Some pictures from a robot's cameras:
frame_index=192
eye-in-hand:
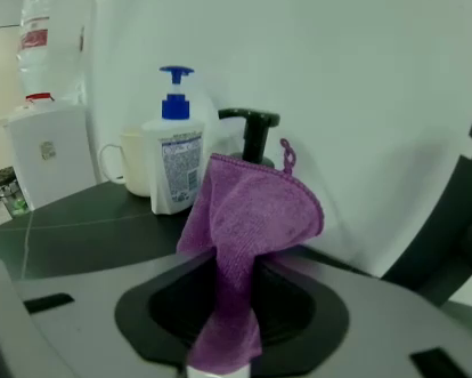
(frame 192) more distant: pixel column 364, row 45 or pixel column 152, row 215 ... pixel column 152, row 215
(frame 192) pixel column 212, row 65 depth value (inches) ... 6.8
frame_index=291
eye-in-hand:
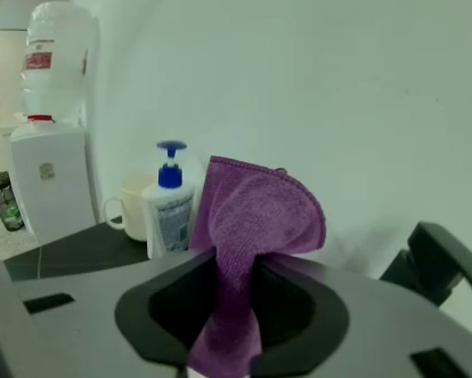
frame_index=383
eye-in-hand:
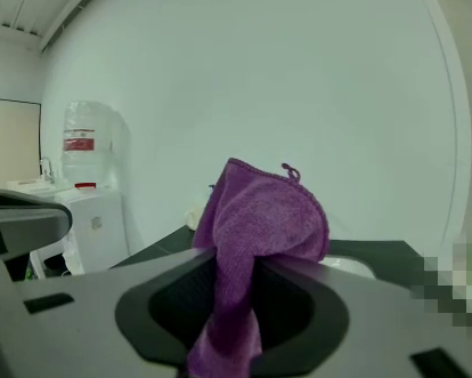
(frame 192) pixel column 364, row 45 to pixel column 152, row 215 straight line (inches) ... 11.2
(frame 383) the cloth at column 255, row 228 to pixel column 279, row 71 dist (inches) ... 23.1
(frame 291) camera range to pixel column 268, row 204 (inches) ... 3.8
